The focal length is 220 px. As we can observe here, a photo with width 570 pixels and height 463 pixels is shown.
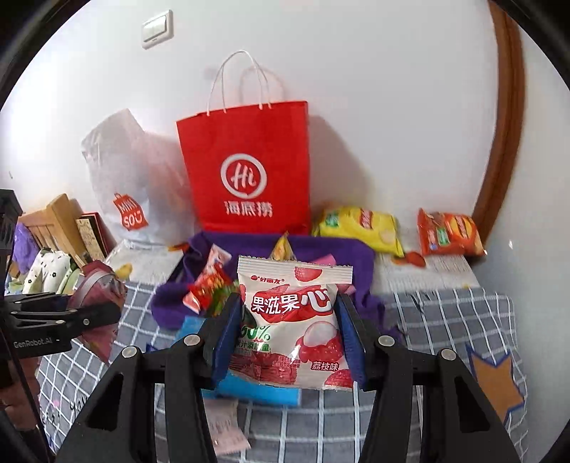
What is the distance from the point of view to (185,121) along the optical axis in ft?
0.996

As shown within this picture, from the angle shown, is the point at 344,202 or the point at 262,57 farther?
the point at 344,202

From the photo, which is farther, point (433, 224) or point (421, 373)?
point (433, 224)

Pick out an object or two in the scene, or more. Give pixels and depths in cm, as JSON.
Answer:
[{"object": "yellow chips bag", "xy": [360, 225], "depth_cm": 43.1}, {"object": "white wall", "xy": [392, 107], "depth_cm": 34.5}, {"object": "orange biscuit pack", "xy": [449, 232], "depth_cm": 40.6}, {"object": "white lychee gummy bag", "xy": [292, 321], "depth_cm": 10.1}]

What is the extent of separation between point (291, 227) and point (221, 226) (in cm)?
15.0

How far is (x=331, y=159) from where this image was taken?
436 mm

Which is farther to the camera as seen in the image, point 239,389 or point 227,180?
point 227,180

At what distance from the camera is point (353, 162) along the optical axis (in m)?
0.434

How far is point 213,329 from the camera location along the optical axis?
8.1 cm

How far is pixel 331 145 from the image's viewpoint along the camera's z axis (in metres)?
0.419

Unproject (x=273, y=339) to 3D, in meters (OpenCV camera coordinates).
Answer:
(-0.008, 0.046, 0.096)

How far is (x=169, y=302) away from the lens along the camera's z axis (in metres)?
0.309

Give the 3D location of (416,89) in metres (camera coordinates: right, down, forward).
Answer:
(0.257, -0.307, 0.307)

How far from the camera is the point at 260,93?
0.360m

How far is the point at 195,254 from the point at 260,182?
7.36 inches

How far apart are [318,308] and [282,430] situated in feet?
0.663

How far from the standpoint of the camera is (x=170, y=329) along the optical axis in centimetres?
28.8

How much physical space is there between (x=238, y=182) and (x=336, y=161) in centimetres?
21.2
